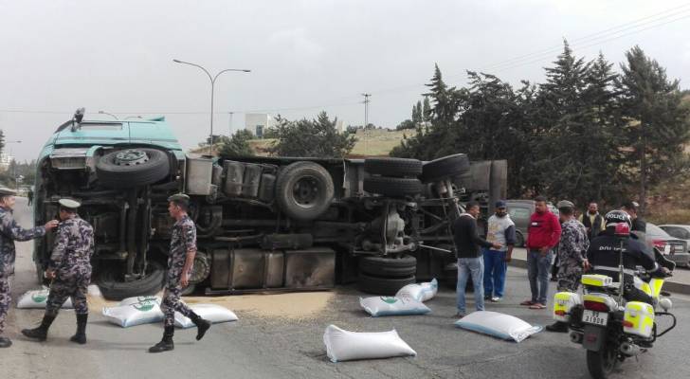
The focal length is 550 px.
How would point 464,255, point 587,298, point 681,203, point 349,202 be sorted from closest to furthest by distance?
point 587,298 < point 464,255 < point 349,202 < point 681,203

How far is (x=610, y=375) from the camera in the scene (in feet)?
16.8

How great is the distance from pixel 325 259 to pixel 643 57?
27800mm

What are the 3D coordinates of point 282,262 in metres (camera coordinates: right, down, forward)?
(-1.02, 1.21, 9.07)

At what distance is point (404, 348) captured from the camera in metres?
5.50

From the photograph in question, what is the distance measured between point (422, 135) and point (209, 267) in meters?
33.6

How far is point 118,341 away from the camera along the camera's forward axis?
591 cm

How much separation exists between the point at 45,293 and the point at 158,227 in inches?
68.0

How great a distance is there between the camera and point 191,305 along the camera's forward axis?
23.2 feet

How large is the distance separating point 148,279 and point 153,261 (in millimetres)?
477

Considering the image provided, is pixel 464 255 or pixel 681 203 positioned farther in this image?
pixel 681 203

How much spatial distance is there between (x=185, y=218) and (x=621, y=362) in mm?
4590

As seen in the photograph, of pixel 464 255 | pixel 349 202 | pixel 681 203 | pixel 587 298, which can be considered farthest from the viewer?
pixel 681 203

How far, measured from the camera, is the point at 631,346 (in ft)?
16.2

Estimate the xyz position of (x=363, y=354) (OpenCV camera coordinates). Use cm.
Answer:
(18, 160, 532)

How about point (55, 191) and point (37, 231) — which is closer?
point (37, 231)

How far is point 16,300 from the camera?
769 cm

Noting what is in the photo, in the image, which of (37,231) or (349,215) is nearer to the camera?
(37,231)

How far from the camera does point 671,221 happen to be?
93.0 ft

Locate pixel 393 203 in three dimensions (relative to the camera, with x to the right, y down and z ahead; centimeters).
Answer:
(81, 23, 910)

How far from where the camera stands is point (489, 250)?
8.99 meters

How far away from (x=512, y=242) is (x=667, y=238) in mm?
8216

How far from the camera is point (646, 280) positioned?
17.8 ft
